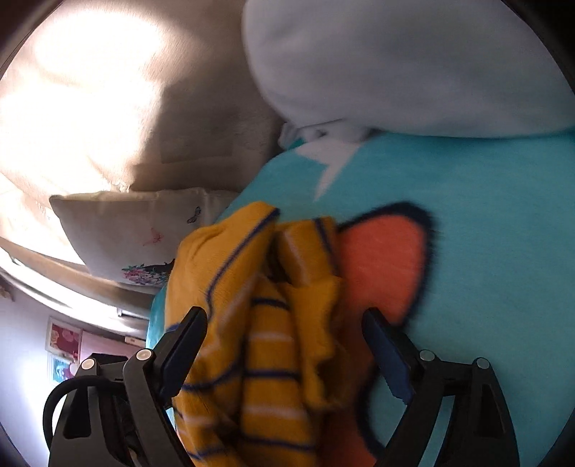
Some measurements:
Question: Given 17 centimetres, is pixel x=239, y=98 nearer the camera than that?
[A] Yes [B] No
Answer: [B]

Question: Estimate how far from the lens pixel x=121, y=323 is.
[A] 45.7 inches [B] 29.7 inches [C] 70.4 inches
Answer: [A]

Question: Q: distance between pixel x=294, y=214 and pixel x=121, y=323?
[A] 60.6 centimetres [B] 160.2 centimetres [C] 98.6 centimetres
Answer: [B]

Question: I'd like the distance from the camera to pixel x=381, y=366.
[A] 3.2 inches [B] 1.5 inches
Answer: [A]

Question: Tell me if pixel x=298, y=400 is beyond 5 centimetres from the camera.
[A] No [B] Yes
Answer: [B]

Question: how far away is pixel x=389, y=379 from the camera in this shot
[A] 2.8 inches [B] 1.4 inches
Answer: [A]

